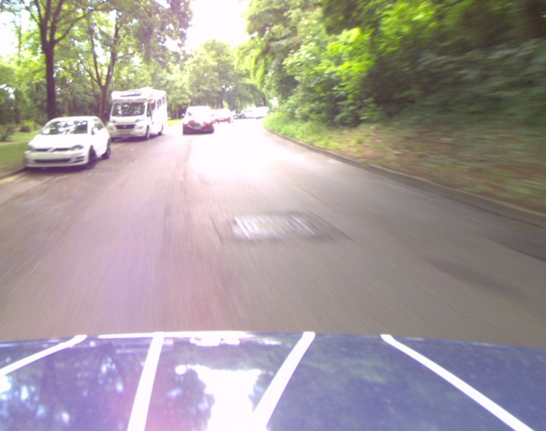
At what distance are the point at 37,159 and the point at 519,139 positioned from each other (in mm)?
10364

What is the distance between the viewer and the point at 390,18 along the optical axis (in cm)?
1304

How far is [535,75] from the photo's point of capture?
1004 cm

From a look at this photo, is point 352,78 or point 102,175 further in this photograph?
point 352,78

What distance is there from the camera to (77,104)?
4286 cm

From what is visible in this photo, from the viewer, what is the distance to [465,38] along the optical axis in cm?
1202

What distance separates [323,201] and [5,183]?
7.36 meters

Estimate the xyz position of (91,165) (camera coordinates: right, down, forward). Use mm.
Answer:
(-4942, -1243, 11507)

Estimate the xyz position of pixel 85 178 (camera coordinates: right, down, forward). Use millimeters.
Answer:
(-4750, -830, 10680)

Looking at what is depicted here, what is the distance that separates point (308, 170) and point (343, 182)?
1.85 meters

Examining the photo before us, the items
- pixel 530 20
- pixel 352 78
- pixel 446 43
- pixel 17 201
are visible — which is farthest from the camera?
pixel 352 78

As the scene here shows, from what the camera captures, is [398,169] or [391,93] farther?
[391,93]

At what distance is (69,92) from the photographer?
36966 mm

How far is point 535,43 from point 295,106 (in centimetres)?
1171

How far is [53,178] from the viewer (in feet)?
35.0

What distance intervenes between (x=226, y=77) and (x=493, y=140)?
6875 centimetres

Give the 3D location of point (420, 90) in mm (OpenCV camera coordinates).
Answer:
(4081, -3614, 13685)

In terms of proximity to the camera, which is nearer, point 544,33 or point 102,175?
point 544,33

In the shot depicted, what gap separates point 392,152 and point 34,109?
32.3 metres

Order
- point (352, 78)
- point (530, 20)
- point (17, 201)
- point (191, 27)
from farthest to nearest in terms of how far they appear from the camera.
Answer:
point (191, 27), point (352, 78), point (530, 20), point (17, 201)

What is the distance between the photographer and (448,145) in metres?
10.7

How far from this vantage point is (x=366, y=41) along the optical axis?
14.4 m

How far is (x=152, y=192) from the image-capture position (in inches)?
356
